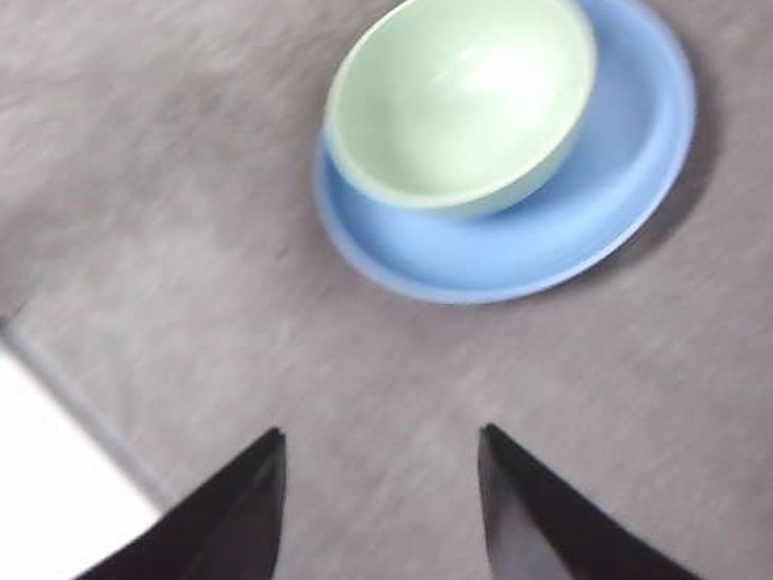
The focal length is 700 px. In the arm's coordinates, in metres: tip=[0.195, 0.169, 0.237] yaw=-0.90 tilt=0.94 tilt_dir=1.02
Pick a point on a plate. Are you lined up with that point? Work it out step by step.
Plate: pixel (631, 161)
Going straight down, the gripper lands at: (594, 577)
Gap right in the image: about 0.046 m
Gap up in the image: about 0.192 m
Image right, in the arm's axes = (cos(yaw), sin(yaw)) = (cos(-0.90), sin(-0.90)) = (0.622, -0.783)
Image up, in the arm's axes = (-sin(yaw), cos(yaw)) = (0.783, 0.622)
Move = gap right * image right + gap up * image up = 0.046 * (0.622, -0.783) + 0.192 * (0.783, 0.622) = (0.179, 0.083) m
Target = tip + move = (0.195, 0.169) + (0.179, 0.083) = (0.374, 0.252) m
Length of the move = sqrt(0.179^2 + 0.083^2) = 0.197 m
Lined up (within 0.02 m)? 0.197 >= 0.02, so no
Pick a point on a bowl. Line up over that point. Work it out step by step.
Bowl: pixel (463, 88)
Going straight down, the gripper lands at: (594, 577)
Gap right in the image: about -0.034 m
Gap up in the image: about 0.260 m
Image right, in the arm's axes = (cos(yaw), sin(yaw)) = (cos(-0.90), sin(-0.90)) = (0.622, -0.783)
Image up, in the arm's axes = (-sin(yaw), cos(yaw)) = (0.783, 0.622)
Move = gap right * image right + gap up * image up = -0.034 * (0.622, -0.783) + 0.260 * (0.783, 0.622) = (0.182, 0.188) m
Target = tip + move = (0.195, 0.169) + (0.182, 0.188) = (0.377, 0.357) m
Length of the move = sqrt(0.182^2 + 0.188^2) = 0.262 m
Lined up before the move (within 0.02 m)? 0.262 >= 0.02, so no
